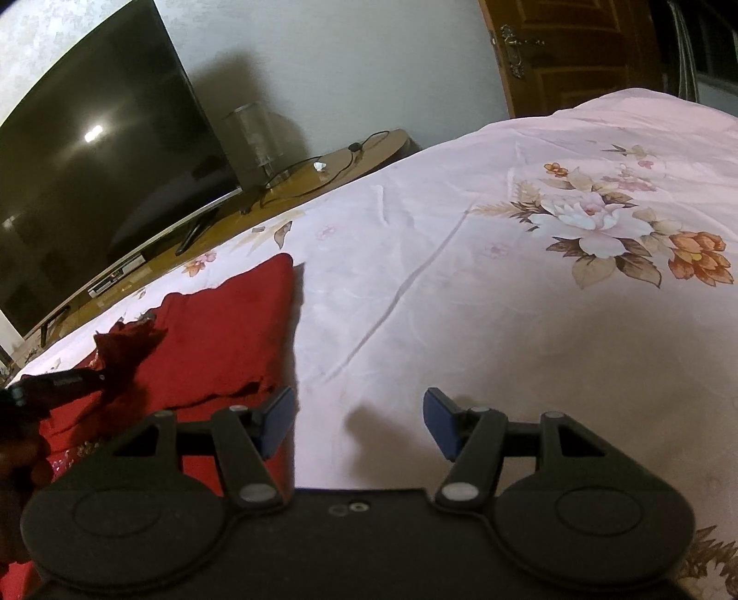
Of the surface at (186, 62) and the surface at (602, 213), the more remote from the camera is the surface at (186, 62).
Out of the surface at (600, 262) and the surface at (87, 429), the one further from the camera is the surface at (87, 429).
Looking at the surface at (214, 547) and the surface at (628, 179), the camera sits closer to the surface at (214, 547).
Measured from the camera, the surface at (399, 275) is 27.7 centimeters away.
